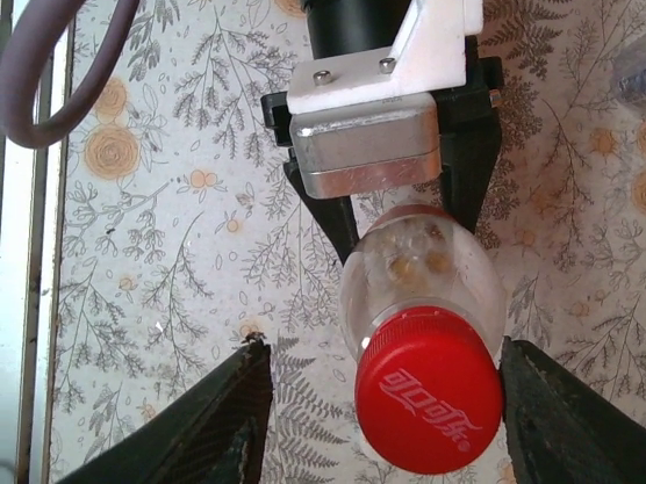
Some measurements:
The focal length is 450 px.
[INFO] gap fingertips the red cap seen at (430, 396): 0.013m
